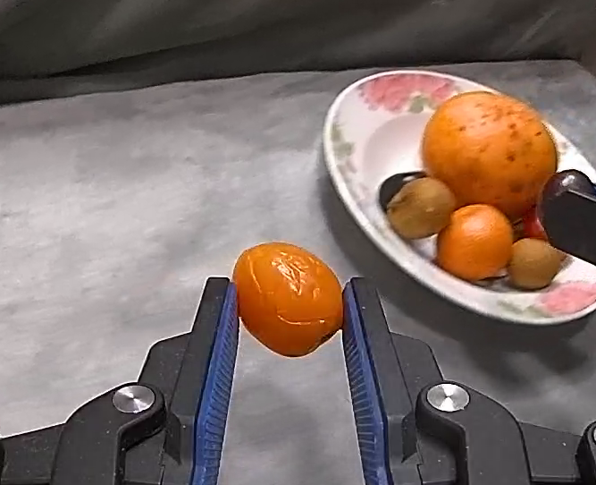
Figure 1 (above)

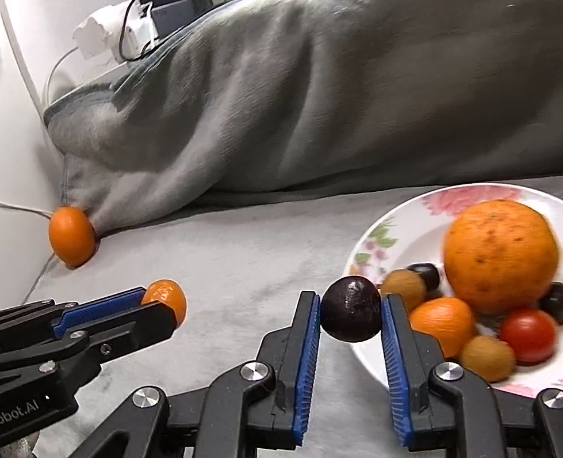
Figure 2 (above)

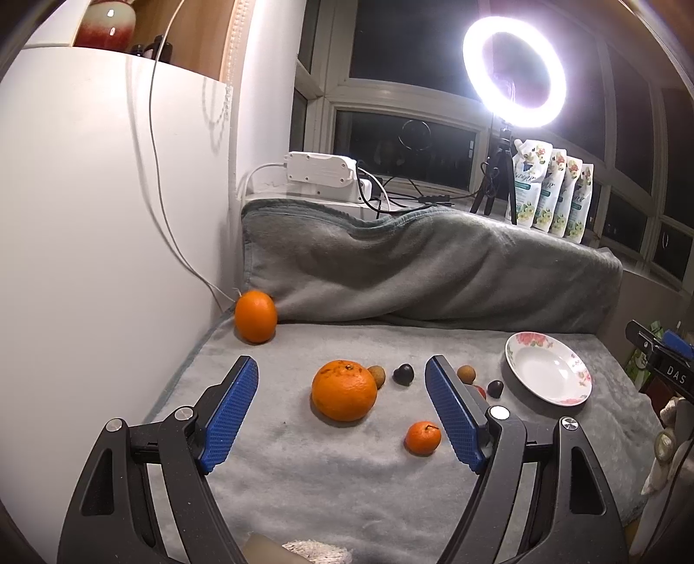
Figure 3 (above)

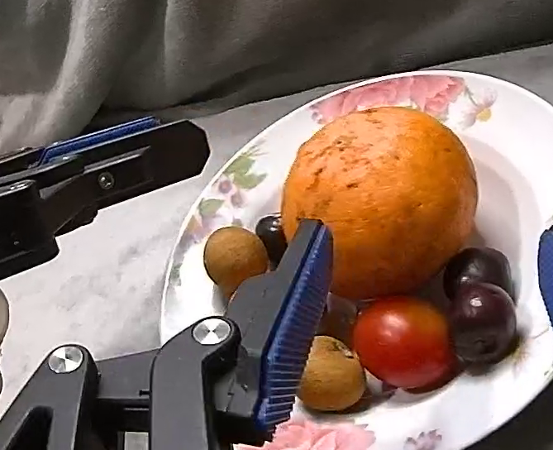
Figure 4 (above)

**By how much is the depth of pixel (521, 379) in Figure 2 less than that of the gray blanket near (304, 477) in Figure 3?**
2.5 inches.

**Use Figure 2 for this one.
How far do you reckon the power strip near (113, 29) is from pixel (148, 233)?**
9.7 inches.

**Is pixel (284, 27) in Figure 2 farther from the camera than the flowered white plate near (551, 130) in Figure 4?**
Yes.

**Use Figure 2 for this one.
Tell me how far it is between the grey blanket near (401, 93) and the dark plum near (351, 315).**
8.2 inches.

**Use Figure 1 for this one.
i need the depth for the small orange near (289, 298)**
4.8 inches.

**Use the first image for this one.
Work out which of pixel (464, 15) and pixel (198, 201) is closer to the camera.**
Pixel (198, 201).

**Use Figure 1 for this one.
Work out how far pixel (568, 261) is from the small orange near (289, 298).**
8.1 inches.

